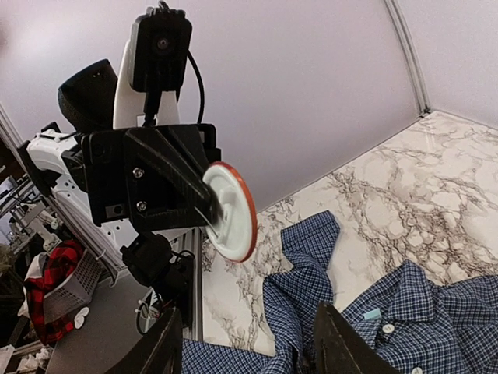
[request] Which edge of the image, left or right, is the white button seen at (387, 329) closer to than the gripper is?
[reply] Right.
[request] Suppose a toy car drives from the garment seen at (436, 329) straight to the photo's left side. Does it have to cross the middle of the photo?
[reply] Yes.
